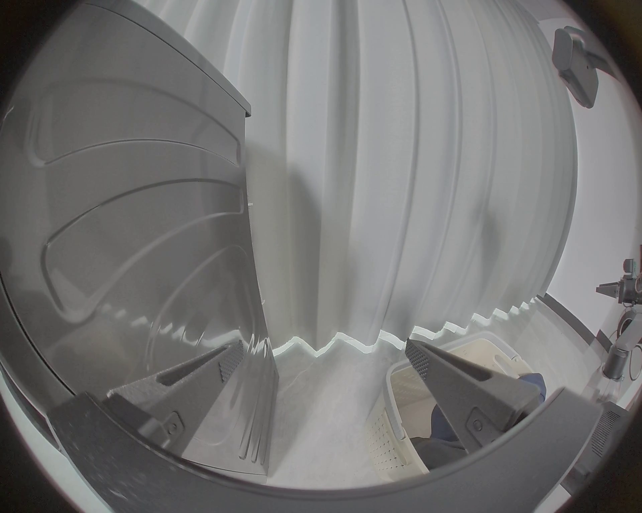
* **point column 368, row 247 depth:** 0.578 m
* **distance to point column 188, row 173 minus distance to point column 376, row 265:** -0.438 m
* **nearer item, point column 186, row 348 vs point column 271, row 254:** Point column 186, row 348
